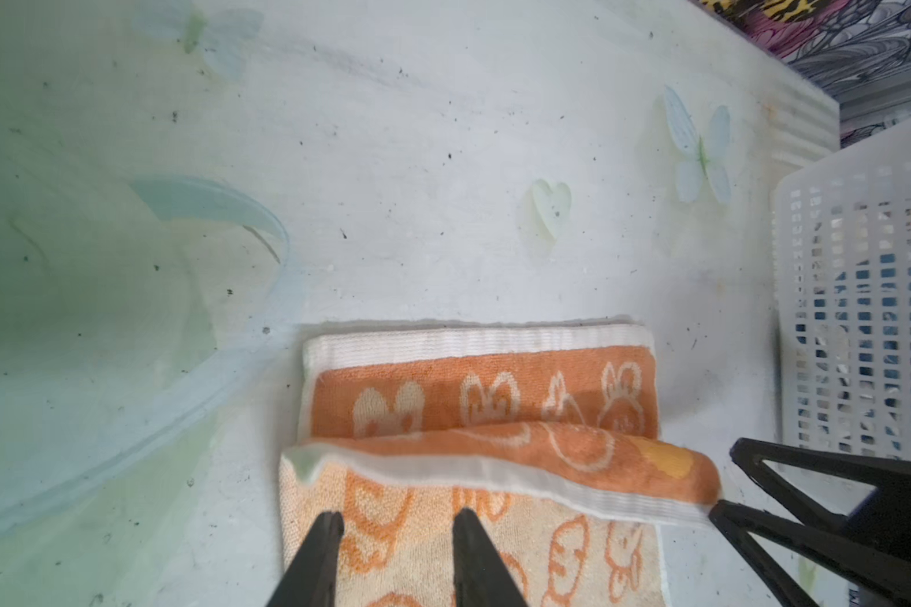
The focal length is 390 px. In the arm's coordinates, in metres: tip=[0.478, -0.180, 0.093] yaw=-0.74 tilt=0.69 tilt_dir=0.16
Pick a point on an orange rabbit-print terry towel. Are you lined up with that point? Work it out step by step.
Orange rabbit-print terry towel: pixel (471, 450)
Going straight down, the gripper lands at: (320, 466)
Error right in the image ≈ 0.064 m
Error up in the image ≈ -0.001 m
Image right, in the arm's axes = (cos(yaw), sin(yaw)) = (cos(-0.74), sin(-0.74)) = (0.738, -0.674)
Image up, in the arm's axes = (-sin(yaw), cos(yaw)) = (0.674, 0.738)
Move = error right × image right + error up × image up = 0.064 × (0.738, -0.674) + (-0.001) × (0.674, 0.738) = (0.047, -0.044) m
New position = tip + move = (0.478, -0.180) + (0.047, -0.044) = (0.525, -0.224) m
Length of the move = √(0.047² + (-0.044)²) = 0.064 m
Lined up (within 0.02 m)? 0.064 ≥ 0.02, so no
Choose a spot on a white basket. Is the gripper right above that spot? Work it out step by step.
White basket: pixel (860, 256)
Going straight down, the gripper lands at: (320, 466)
Error right in the image ≈ 0.433 m
Error up in the image ≈ 0.106 m
Image right, in the arm's axes = (cos(yaw), sin(yaw)) = (cos(-0.74), sin(-0.74)) = (0.738, -0.674)
Image up, in the arm's axes = (-sin(yaw), cos(yaw)) = (0.674, 0.738)
Move = error right × image right + error up × image up = 0.433 × (0.738, -0.674) + 0.106 × (0.674, 0.738) = (0.391, -0.214) m
New position = tip + move = (0.478, -0.180) + (0.391, -0.214) = (0.869, -0.394) m
Length of the move = √(0.391² + (-0.214)²) = 0.446 m
Lined up (within 0.02 m)? 0.446 ≥ 0.02, so no
